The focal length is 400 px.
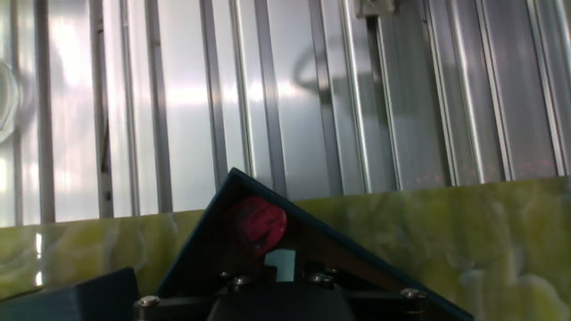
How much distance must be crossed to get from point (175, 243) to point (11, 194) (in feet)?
0.39

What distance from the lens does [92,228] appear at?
10.80 inches

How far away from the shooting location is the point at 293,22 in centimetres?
29.7

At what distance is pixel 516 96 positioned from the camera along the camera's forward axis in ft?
0.96

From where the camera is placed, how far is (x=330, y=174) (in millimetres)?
284

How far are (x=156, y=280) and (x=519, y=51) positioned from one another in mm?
304

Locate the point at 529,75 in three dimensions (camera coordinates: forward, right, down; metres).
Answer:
(0.294, 0.175, -0.059)

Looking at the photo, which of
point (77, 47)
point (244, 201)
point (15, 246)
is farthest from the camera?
point (77, 47)

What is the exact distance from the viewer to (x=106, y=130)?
285 mm

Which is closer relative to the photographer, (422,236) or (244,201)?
(244,201)

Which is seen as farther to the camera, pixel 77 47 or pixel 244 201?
pixel 77 47

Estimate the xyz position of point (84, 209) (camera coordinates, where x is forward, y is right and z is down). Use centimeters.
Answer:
(27.8, -14.0, 3.6)

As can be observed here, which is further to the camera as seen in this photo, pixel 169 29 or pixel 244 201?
pixel 169 29

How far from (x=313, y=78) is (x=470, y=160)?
12.6cm

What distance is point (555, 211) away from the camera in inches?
11.05

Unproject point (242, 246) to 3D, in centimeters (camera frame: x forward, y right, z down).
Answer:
(24.7, -2.8, 5.5)

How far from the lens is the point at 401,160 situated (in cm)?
28.6

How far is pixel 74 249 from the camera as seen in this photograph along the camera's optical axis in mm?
272

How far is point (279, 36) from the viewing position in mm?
295

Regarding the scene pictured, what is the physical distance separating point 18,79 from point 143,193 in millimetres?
122

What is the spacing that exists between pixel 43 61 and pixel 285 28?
0.17 m

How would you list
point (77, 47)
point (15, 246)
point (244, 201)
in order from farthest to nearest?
1. point (77, 47)
2. point (15, 246)
3. point (244, 201)

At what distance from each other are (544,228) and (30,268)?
13.77 inches
